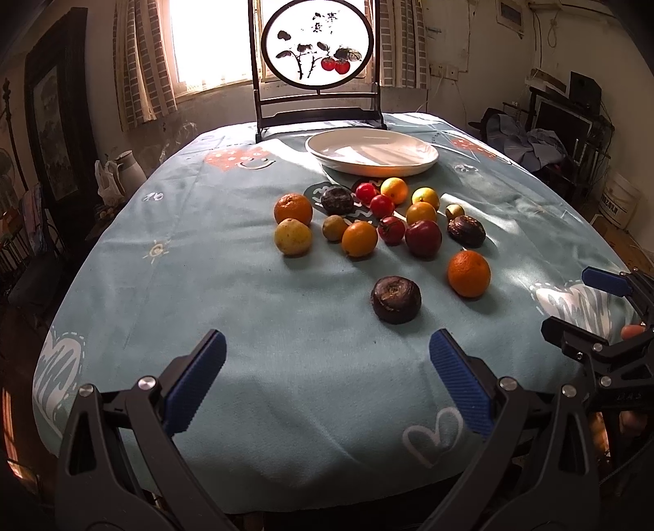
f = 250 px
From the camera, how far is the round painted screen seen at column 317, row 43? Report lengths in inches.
19.2 inches
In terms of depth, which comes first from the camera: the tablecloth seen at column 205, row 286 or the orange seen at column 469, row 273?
The orange
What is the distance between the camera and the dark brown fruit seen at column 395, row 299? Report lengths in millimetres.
191 millimetres
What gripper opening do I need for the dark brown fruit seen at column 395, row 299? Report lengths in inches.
1.6 inches
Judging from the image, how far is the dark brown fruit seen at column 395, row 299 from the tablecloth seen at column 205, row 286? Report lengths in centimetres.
18.0 centimetres
